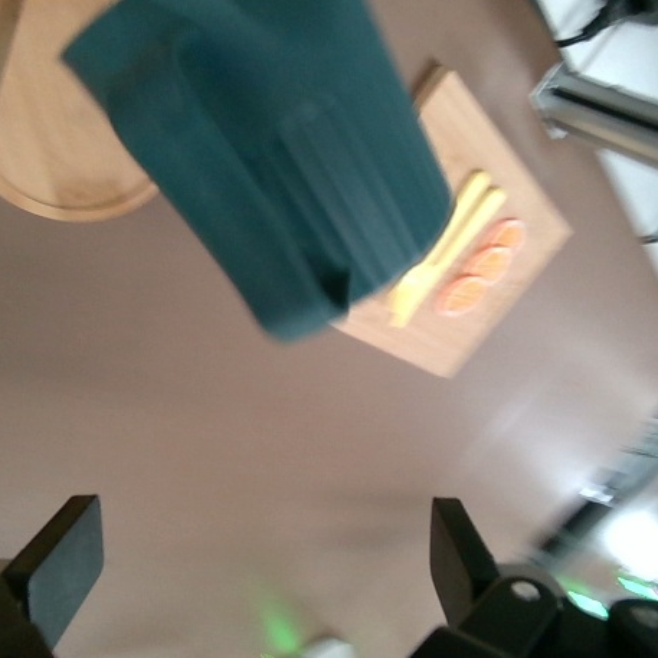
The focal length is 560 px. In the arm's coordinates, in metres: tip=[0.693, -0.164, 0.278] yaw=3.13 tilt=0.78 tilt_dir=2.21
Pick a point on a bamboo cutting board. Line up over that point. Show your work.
Bamboo cutting board: at (48, 153)
Where the gripper would land: (57, 186)
Error right in the picture ≈ 0.000 m
Error up in the picture ≈ 0.022 m
Picture right, in the arm's axes = (cos(yaw), sin(yaw)) = (cos(3.13), sin(3.13)) = (-1.000, 0.012)
Picture up, in the arm's axes = (-sin(yaw), cos(yaw)) = (-0.012, -1.000)
Move = error right × picture right + error up × picture up = 0.000 × (-1.000, 0.012) + 0.022 × (-0.012, -1.000) = (0.000, -0.022) m
New position = tip + move = (0.693, -0.164) + (0.000, -0.022) = (0.693, -0.186) m
Distance to move = √(0.000² + (-0.022)²) = 0.022 m
Lined up to begin with (within 0.02 m)? 0.022 ≥ 0.02, so no
